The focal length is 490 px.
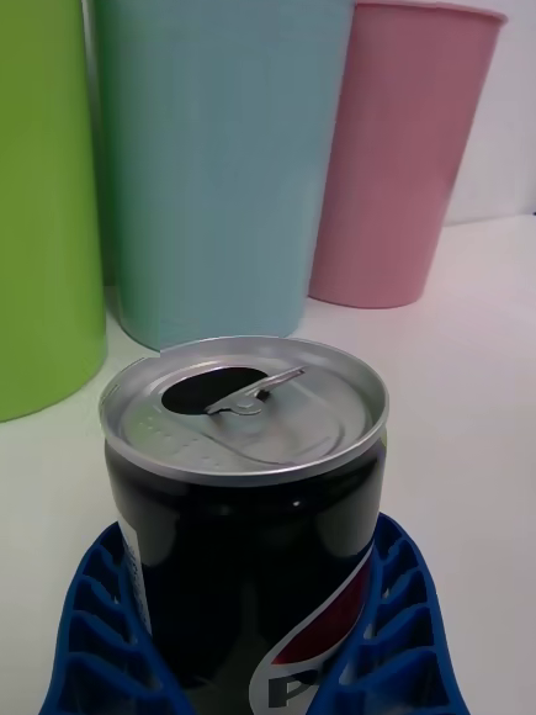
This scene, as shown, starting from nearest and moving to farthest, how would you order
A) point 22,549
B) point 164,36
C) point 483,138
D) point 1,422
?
1. point 22,549
2. point 164,36
3. point 1,422
4. point 483,138

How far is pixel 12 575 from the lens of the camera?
0.191 m

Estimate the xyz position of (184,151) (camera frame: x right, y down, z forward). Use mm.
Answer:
(-46, -113, 264)

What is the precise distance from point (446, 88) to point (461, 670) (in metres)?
0.356

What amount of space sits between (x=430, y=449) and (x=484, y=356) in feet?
0.444

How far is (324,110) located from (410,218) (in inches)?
5.58

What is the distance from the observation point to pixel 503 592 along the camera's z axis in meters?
0.202

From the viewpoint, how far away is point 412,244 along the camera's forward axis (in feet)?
1.348

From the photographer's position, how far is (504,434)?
29.4cm

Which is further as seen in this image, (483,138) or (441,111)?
(483,138)

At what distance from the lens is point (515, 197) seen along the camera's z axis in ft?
2.474

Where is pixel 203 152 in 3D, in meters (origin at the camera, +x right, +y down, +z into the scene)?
(-0.035, -0.113, 0.265)

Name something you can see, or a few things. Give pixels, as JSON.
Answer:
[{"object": "can", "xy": [247, 506]}]

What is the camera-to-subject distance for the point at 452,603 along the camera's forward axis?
196mm

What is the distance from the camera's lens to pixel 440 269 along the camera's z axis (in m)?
0.534

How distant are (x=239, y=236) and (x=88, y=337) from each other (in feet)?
0.366

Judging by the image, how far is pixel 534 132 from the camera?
0.700 m

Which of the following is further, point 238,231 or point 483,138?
point 483,138
